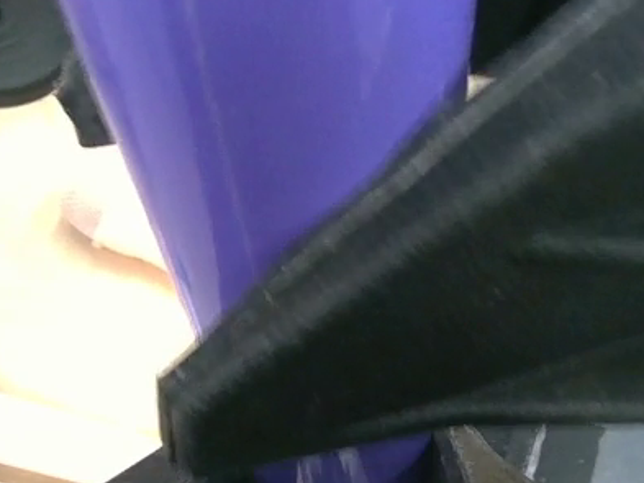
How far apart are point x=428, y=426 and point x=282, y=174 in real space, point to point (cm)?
3 cm.

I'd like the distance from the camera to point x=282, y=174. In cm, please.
6 cm.

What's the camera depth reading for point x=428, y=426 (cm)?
7 cm.

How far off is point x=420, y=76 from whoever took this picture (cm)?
6 cm.

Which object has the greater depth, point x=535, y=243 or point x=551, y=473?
Point x=551, y=473.

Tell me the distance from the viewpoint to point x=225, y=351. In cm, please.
6 cm.

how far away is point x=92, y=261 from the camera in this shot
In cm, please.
45 cm.

